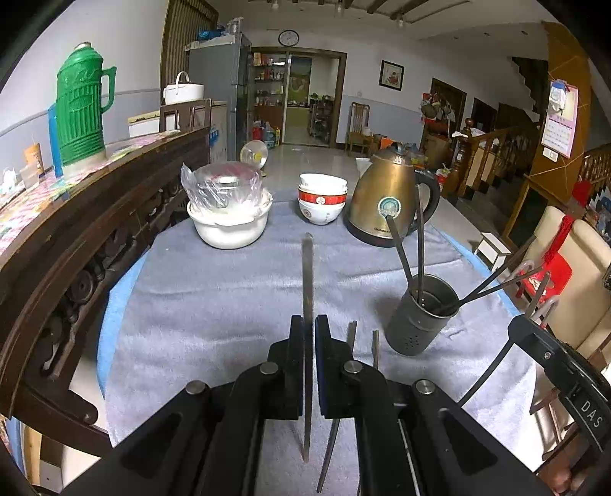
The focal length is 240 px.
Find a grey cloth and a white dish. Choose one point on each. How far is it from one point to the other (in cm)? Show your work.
Grey cloth: at (206, 312), depth ≈ 33.7 cm
White dish: at (319, 214), depth ≈ 53.0 cm
Difference across the image ≈ 26.5 cm
Depth difference = 53.0 − 33.7 = 19.3 cm
Straight-line distance = √(difference across the image² + depth difference²) = √(26.5² + 19.3²) = 32.8 cm
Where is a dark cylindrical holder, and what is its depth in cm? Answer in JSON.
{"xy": [414, 326], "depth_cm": 27.2}
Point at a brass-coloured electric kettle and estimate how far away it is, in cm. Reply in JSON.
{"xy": [387, 188], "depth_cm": 45.4}
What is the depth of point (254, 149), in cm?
226.6
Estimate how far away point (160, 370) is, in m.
0.248
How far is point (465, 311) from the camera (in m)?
0.381
